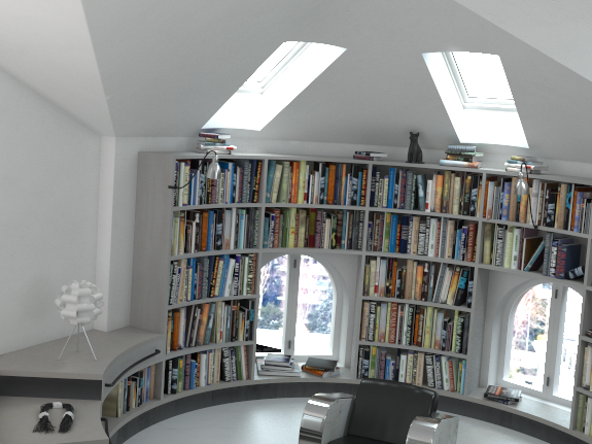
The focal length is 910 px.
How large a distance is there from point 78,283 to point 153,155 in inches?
50.3

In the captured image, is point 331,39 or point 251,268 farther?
point 251,268

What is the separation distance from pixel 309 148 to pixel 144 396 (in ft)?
8.31

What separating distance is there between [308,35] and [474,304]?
2.70m

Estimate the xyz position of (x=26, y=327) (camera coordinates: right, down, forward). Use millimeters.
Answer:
(-1875, 730, 6284)

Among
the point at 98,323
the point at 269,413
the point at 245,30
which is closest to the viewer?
the point at 245,30

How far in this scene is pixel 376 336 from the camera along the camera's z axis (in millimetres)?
7903

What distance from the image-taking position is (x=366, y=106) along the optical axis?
24.4 feet

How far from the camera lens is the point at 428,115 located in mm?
7467

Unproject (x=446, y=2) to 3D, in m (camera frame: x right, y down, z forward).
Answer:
(1.01, -1.47, 6.14)

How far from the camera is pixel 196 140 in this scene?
7.40 metres

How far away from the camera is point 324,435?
18.8 feet

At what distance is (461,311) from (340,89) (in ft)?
7.17

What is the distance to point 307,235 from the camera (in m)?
7.77

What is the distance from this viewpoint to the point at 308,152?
7.93 meters

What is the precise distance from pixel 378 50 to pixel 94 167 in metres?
2.27

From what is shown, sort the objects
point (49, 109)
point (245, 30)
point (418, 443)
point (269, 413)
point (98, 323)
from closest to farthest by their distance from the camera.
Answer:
point (418, 443) → point (245, 30) → point (49, 109) → point (98, 323) → point (269, 413)

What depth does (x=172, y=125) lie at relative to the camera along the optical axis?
698cm

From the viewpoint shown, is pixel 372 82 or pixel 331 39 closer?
pixel 331 39

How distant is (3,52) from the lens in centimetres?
547

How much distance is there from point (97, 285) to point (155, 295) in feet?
1.48

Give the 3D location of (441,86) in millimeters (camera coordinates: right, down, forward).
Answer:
(1131, -1063, 7166)

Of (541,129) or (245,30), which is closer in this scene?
(245,30)
